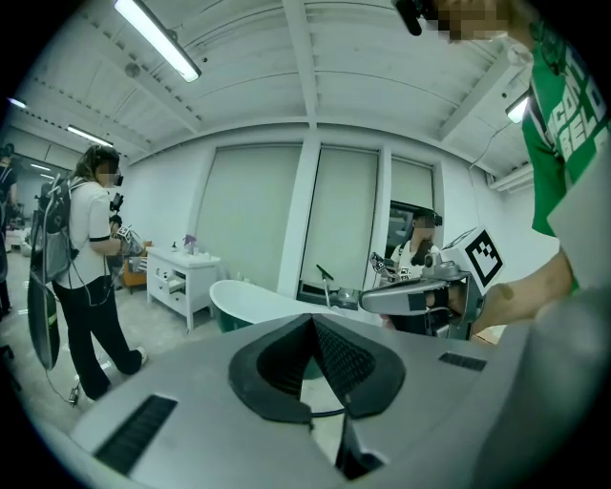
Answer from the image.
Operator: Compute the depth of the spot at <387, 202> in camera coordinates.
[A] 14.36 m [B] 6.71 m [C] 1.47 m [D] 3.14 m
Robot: C
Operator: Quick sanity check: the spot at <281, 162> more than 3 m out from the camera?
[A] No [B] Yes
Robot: A
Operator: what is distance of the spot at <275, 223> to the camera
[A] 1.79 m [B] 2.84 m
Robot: A
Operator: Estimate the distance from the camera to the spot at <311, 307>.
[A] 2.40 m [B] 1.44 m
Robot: B
